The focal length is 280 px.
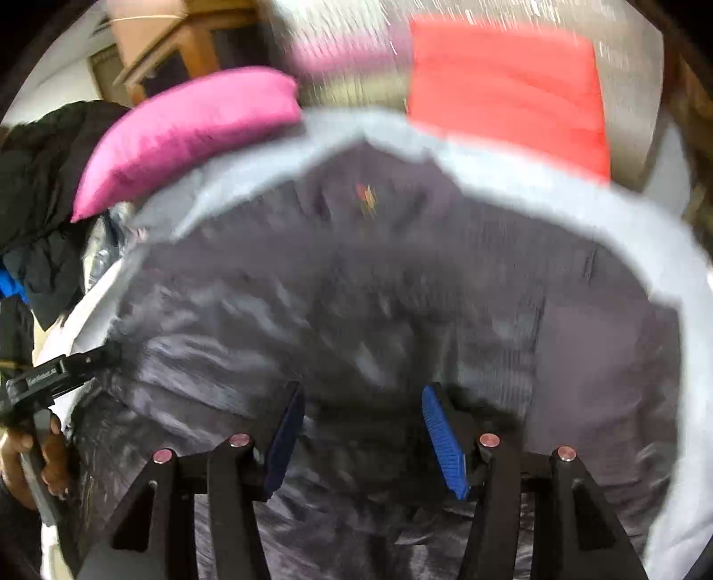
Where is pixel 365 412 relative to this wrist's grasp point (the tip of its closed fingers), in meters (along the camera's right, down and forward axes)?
(0.003, 0.015, 0.004)

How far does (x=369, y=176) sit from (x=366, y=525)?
0.271 m

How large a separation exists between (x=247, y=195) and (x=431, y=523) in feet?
1.059

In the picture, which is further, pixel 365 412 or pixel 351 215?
pixel 351 215

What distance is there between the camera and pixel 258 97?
22.5cm

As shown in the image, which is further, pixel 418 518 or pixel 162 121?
pixel 162 121

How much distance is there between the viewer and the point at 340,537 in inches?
3.75

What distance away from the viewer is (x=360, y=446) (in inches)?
4.87

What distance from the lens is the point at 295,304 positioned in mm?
180

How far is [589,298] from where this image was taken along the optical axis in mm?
128

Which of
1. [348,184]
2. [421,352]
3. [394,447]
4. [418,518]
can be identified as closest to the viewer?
[418,518]

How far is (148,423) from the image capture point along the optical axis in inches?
5.72

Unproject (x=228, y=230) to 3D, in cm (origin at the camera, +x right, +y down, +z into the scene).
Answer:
(-13.0, -8.3, 24.6)

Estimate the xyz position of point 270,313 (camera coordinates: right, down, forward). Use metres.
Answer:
(-0.059, 0.001, 0.180)

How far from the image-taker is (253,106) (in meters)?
0.223

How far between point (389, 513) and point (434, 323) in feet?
0.345

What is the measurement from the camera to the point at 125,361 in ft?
0.603

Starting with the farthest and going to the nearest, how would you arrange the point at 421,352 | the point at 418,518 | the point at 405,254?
the point at 405,254 → the point at 421,352 → the point at 418,518

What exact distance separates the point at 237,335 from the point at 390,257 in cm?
11.9

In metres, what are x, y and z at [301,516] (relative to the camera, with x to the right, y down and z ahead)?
(-0.027, 0.099, 0.104)

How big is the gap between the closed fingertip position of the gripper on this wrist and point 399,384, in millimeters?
23

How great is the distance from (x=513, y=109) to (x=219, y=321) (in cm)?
49.0

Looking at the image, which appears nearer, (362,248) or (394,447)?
(394,447)

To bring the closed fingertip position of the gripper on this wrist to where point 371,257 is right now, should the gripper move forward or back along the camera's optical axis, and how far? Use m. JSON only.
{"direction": "forward", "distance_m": 0.060}

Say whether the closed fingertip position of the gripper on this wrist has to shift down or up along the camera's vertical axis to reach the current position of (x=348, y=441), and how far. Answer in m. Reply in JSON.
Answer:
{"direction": "down", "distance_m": 0.028}

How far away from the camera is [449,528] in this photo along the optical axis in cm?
9.0

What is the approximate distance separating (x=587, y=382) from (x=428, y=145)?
0.981ft
